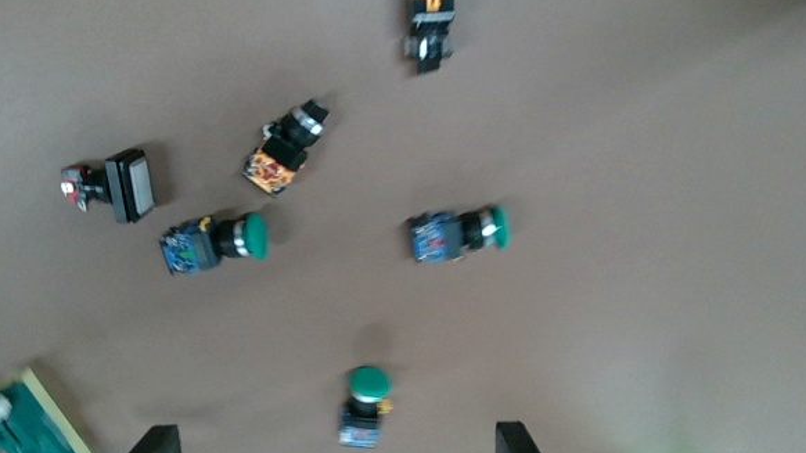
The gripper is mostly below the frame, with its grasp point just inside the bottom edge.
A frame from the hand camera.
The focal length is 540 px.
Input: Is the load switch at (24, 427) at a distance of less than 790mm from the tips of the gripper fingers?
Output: Yes
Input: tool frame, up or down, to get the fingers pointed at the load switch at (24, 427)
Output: Down
